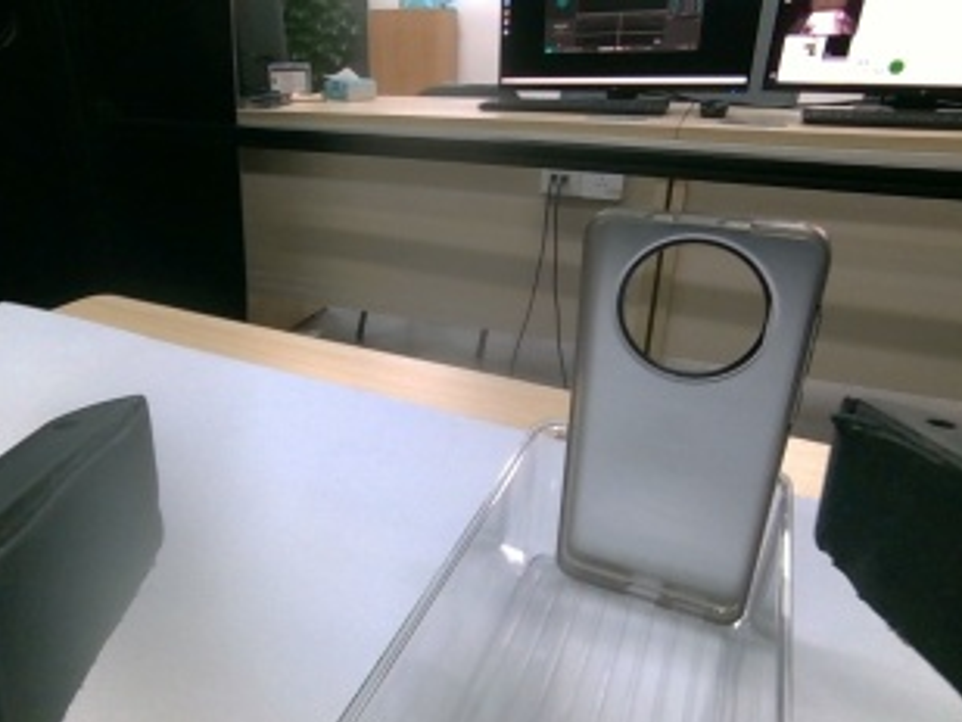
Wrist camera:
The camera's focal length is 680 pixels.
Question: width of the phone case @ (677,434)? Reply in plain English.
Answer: Around 7.7 cm, I'd say.

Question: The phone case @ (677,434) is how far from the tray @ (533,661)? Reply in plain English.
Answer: Straight line: 10.5 cm.

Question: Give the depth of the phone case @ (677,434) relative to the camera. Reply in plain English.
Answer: 26.1 cm from the camera.

